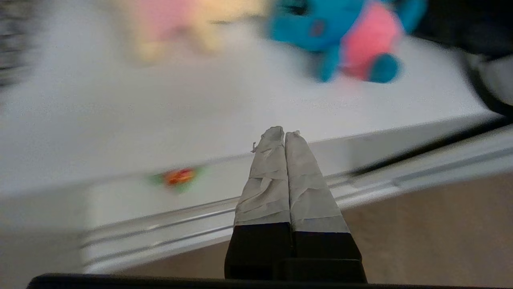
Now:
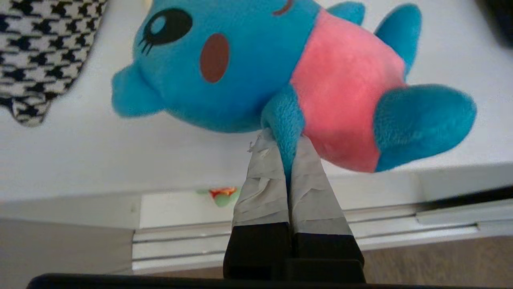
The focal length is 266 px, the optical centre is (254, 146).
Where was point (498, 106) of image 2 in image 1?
[405, 82]
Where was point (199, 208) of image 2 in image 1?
[155, 198]
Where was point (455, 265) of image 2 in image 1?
[383, 218]
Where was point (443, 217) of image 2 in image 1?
[372, 179]
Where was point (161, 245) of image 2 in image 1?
[118, 240]
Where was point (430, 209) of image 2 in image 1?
[360, 174]
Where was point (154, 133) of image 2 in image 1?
[121, 119]
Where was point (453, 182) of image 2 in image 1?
[377, 149]
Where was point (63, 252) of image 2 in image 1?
[13, 257]
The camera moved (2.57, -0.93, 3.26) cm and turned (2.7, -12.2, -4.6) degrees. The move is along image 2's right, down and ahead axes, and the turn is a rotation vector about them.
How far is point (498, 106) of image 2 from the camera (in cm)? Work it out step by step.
Same point in image 1: (405, 82)
Lens distortion: small
With the camera's turn undone = (405, 82) rotated by (-2.7, 12.2, 4.6) degrees = (495, 102)
Shift in y = 102 − 106 = -4 px, too small to triangulate
Depth by eye ≈ 29.8 cm
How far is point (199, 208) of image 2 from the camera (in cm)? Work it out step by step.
Same point in image 1: (155, 198)
Lens distortion: small
With the camera's turn undone = (155, 198) rotated by (-2.7, 12.2, 4.6) degrees = (211, 202)
Shift in x = 211 − 199 = 12 px
Pixels from centre = 211 − 254 = -43 px
Depth = (focal length × move right − pixels from centre × move ahead) ÷ shift = (266 × 2.57 − (-43) × 3.26) ÷ 12 = (683.62 − (-140.18)) ÷ 12 = 823.8 ÷ 12 = 68.6 cm
